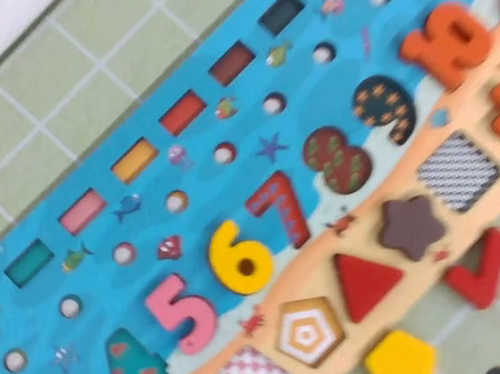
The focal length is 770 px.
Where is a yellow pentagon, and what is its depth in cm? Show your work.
Location: (398, 364)
Edge pixels: (363, 364), (435, 364)
Apparent size = 435 - 363 = 72 px
Real size ≈ 3.7 cm
Distance = focal length × real size / apparent size = 770 × 3.7 / 72 = 39.6 cm
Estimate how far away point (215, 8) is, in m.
0.467
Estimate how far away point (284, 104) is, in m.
0.448
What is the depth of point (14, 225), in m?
0.443
